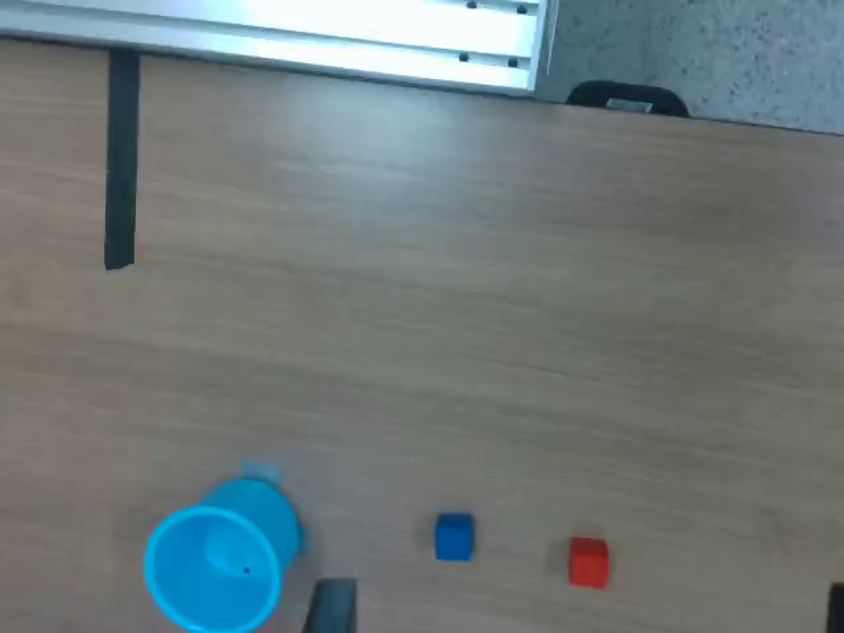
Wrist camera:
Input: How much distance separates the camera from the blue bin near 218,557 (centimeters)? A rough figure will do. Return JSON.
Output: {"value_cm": 64}
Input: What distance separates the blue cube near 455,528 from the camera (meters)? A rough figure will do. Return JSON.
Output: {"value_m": 0.59}
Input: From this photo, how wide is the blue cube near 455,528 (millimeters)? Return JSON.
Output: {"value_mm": 28}
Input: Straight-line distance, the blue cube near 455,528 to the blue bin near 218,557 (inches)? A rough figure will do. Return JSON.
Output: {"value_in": 8}
